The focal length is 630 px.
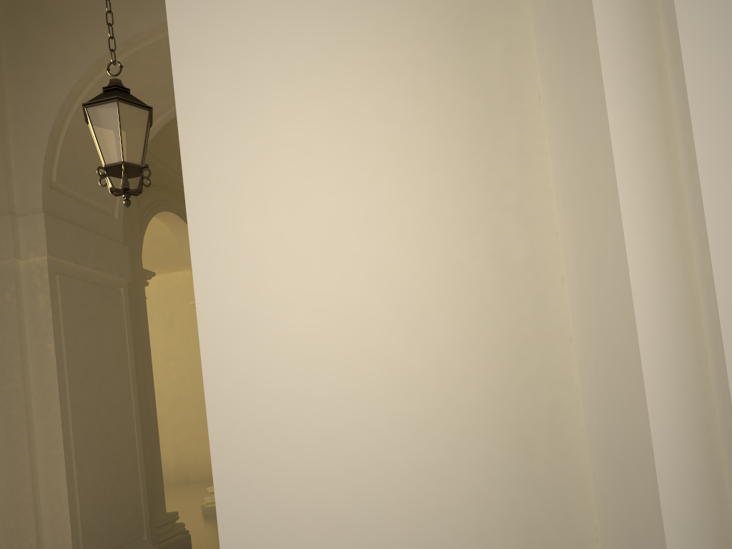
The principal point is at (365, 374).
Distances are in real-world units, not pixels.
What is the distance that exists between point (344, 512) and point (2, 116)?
693 centimetres

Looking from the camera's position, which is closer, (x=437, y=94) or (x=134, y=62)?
(x=437, y=94)

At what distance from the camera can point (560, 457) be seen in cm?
87

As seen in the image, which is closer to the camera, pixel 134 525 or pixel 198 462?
pixel 134 525

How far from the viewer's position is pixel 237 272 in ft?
3.16

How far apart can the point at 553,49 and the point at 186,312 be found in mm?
20093

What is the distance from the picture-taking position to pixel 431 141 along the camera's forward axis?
913mm

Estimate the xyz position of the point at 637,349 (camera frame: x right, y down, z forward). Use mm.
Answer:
(225, -21, 518)

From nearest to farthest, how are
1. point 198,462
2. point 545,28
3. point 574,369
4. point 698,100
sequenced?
point 698,100 < point 545,28 < point 574,369 < point 198,462

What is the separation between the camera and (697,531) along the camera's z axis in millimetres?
499

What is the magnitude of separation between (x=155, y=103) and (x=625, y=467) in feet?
25.1

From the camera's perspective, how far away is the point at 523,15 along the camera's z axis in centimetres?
89

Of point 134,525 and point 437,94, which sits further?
point 134,525

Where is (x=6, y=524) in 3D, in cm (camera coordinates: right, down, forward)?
(-346, 144, 601)

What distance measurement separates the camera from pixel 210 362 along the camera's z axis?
97cm

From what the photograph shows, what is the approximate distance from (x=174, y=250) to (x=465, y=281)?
1783cm

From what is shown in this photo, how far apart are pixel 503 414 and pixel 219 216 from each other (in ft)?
1.72

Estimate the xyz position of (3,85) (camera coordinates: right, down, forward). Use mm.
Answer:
(-3621, -2884, 6249)

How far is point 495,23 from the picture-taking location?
90 cm

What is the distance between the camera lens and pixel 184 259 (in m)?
18.5

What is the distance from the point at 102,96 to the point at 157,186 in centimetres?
716

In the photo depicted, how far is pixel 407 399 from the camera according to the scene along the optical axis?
0.91 m

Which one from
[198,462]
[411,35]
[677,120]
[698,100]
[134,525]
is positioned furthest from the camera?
[198,462]
